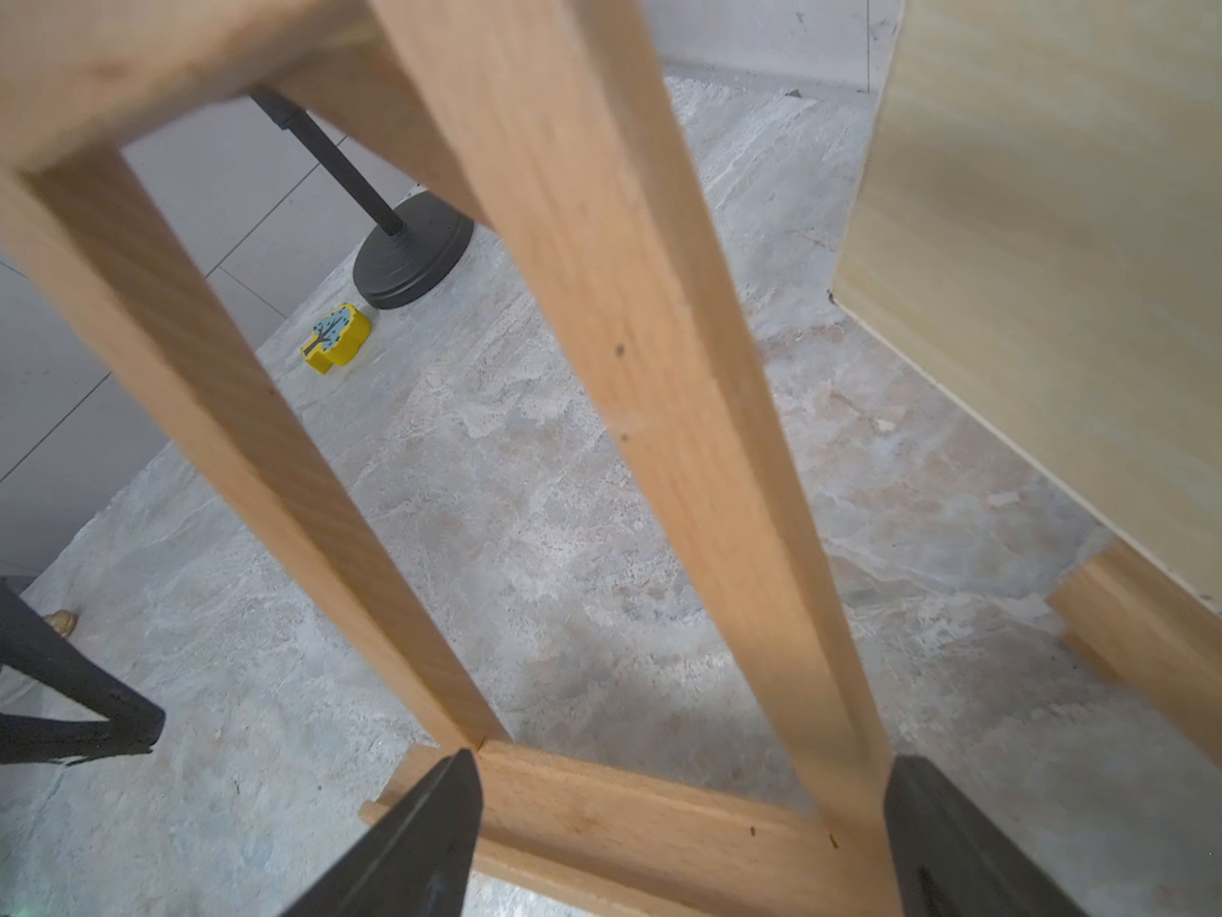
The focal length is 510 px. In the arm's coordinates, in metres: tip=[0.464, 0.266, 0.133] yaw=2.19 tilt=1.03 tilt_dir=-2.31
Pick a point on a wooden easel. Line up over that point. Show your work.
Wooden easel: at (510, 100)
Going straight down, the gripper lands at: (758, 787)
Offset right in the image ≈ 0.009 m (measured parallel to the ground, though from here the point appears left of the landing spot)
Offset up in the image ≈ 0.055 m
Image right, in the arm's axes = (cos(yaw), sin(yaw)) = (cos(2.19), sin(2.19)) = (-0.580, 0.814)
Image up, in the arm's axes = (-sin(yaw), cos(yaw)) = (-0.814, -0.580)
Move = offset right × image right + offset up × image up = 0.009 × (-0.580, 0.814) + 0.055 × (-0.814, -0.580) = (-0.050, -0.025) m
Target = tip + move = (0.464, 0.266) + (-0.050, -0.025) = (0.414, 0.241) m
Distance to move = √((-0.050)² + (-0.025)²) = 0.056 m
Lined up before moving (within 0.02 m)? 0.056 ≥ 0.02, so no
